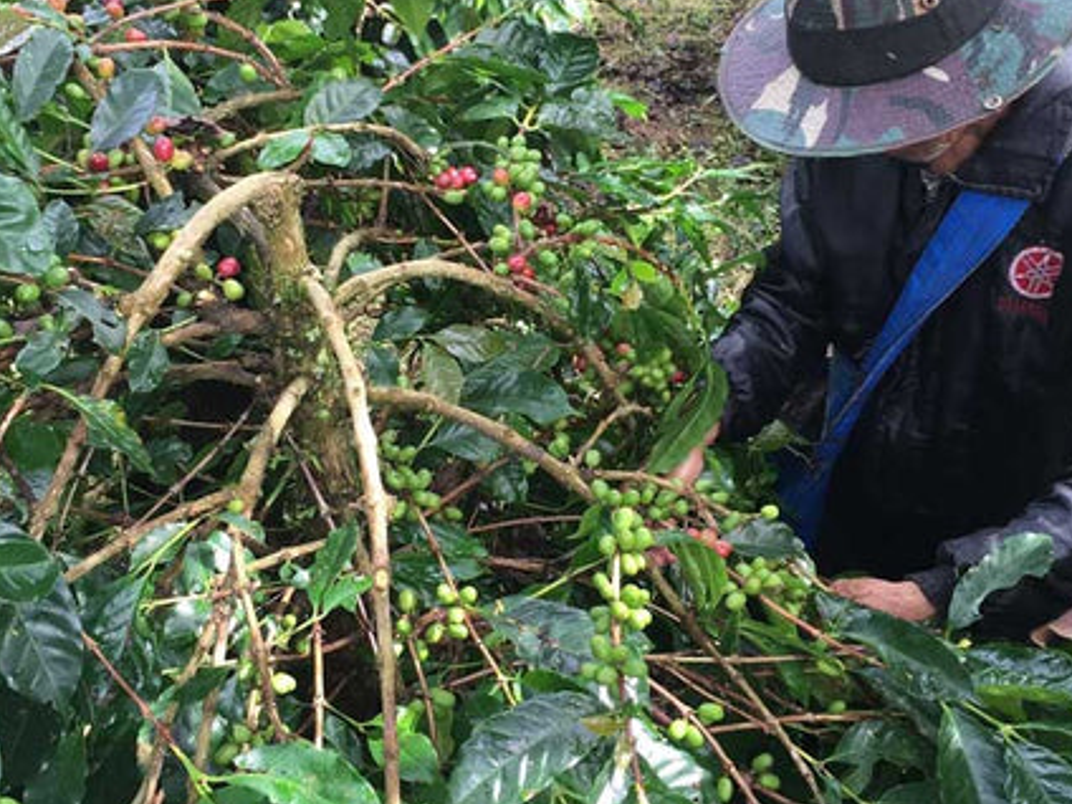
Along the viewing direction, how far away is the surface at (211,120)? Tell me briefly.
Maybe 4.7 feet.
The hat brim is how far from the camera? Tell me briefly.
4.9 feet from the camera.
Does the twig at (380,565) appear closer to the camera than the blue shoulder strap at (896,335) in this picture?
Yes
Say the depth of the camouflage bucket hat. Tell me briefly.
It's roughly 4.9 feet from the lens.
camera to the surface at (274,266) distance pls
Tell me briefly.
Close to 4.3 feet.
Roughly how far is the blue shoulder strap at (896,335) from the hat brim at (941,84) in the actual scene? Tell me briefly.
Roughly 0.9 feet.
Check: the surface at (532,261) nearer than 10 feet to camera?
Yes
